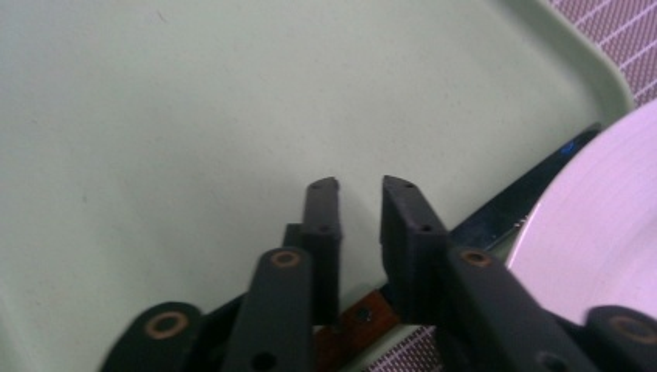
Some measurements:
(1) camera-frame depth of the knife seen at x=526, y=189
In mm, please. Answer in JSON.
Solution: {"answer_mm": 133}
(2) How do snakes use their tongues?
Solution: Snakes flick their tongues to pick up scents from the air and ground.
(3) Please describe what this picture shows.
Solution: A pale green tray fills most of the view, with a knife that has a brown handle and a dark blade lying along its edge. Part of a round pink dish is at the right, and a woven mat shows past the tray. Black gripper fingers reach in from the bottom.
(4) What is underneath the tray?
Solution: A woven, pinkish-purple mat
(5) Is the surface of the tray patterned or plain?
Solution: Plain, with a few small marks
